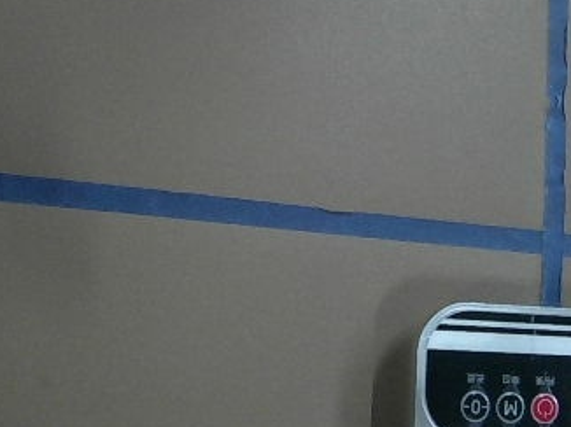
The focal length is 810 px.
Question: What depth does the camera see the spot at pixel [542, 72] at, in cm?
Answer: 34.8 cm

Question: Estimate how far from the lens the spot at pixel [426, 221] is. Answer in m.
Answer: 0.329 m

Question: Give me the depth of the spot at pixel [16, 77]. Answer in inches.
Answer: 11.7 in

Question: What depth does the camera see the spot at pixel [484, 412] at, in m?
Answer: 0.305 m

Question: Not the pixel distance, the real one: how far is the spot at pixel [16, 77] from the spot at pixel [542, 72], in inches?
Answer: 8.4 in

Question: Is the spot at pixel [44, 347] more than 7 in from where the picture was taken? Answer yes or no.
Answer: Yes

